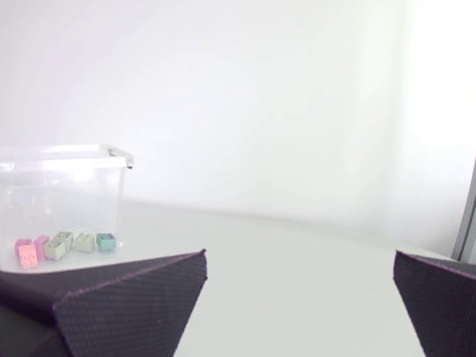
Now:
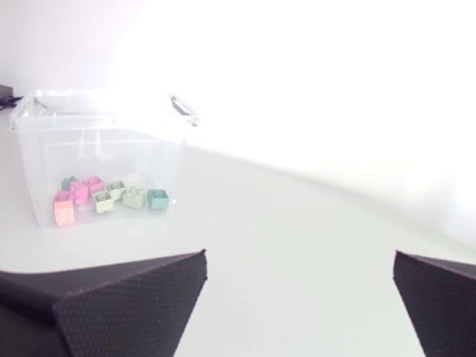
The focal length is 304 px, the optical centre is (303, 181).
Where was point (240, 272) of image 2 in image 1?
hidden
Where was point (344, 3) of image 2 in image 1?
[251, 47]
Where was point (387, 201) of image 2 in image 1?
[324, 222]
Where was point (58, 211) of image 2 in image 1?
[22, 253]
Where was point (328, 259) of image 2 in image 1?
[270, 272]
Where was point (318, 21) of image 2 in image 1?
[229, 68]
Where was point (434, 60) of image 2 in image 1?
[339, 83]
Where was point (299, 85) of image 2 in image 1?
[221, 129]
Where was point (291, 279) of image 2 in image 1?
[236, 292]
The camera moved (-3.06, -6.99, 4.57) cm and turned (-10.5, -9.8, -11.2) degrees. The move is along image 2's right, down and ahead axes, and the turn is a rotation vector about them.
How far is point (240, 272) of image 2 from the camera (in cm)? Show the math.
Match in image 1: hidden, so can't triangulate
Estimated depth ≈ 40.5 cm
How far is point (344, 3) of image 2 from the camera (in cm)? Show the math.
Match in image 1: (251, 47)
Lens distortion: too large to triangulate
Estimated depth ≈ 60.7 cm
